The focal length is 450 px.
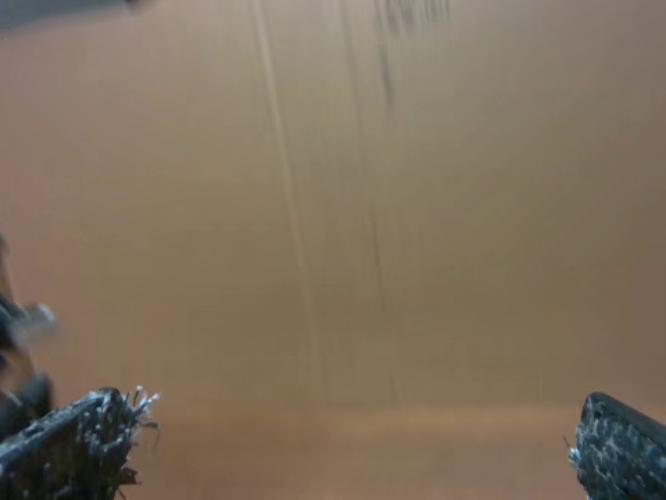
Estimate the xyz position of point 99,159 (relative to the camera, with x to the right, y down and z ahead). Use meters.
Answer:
(-0.438, -0.171, 0.869)

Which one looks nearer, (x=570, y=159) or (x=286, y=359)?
(x=570, y=159)

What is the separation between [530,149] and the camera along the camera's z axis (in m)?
0.629

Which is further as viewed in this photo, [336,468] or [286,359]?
[286,359]

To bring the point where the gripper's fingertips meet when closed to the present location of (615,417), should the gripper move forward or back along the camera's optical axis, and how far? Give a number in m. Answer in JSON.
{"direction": "back", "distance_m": 0.017}

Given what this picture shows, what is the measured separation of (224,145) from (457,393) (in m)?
0.577

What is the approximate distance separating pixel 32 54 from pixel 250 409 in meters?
0.781

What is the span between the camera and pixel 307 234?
0.767 m

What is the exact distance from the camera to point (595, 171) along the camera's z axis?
23.93 inches

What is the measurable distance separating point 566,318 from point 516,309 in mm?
74

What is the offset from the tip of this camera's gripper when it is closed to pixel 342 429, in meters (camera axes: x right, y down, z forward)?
(0.010, 0.261, 0.646)

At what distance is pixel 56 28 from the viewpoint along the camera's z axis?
0.845m

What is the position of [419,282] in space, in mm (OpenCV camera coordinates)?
(141, 53, 724)

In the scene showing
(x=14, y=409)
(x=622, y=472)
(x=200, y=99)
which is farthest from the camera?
(x=200, y=99)

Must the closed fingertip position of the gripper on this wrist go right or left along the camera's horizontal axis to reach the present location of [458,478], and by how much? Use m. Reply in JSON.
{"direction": "right", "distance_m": 0.161}

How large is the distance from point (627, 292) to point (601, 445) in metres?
0.663

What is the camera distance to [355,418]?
76.4cm

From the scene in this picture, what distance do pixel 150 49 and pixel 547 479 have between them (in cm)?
89.7

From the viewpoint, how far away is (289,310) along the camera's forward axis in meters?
0.808

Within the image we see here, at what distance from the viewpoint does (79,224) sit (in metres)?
0.916

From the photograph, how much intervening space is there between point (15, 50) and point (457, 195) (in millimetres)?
867

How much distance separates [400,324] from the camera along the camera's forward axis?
749mm

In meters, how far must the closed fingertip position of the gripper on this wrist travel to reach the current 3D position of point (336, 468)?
0.625

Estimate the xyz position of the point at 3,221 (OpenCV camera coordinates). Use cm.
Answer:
(-68.9, -6.0, 98.1)

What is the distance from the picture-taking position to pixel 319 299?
785 mm

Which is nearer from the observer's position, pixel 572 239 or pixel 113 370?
pixel 572 239

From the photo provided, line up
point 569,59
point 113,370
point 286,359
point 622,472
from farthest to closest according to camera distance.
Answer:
point 113,370
point 286,359
point 569,59
point 622,472
